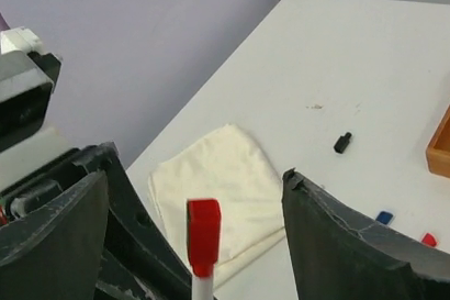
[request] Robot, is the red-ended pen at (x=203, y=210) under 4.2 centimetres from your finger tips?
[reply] Yes.
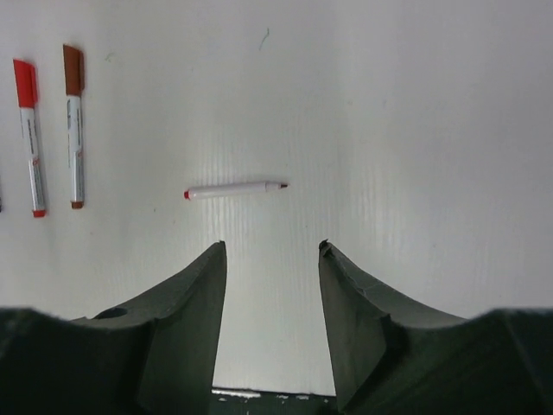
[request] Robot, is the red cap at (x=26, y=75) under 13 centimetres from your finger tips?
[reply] No.
